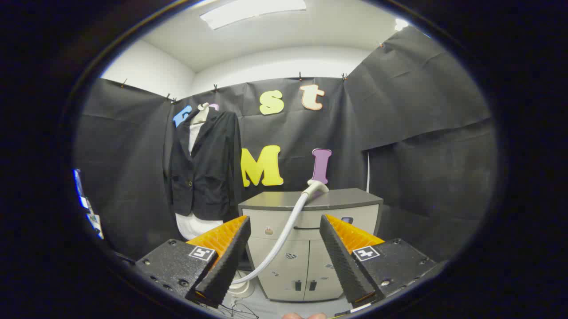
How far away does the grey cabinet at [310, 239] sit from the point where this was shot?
I'd estimate 0.457 m.
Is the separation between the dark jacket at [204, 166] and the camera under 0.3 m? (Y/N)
N.
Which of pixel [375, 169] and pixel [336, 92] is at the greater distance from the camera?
Pixel [336, 92] sits farther back.
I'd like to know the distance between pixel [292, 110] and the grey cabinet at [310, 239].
Just about 0.910 m.
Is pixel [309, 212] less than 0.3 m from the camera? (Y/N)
N.
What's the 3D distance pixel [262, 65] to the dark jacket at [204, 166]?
roughly 1.247 m
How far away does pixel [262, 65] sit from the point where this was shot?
Roughly 1.075 m from the viewpoint.
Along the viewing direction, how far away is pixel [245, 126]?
Its depth is about 0.993 m.
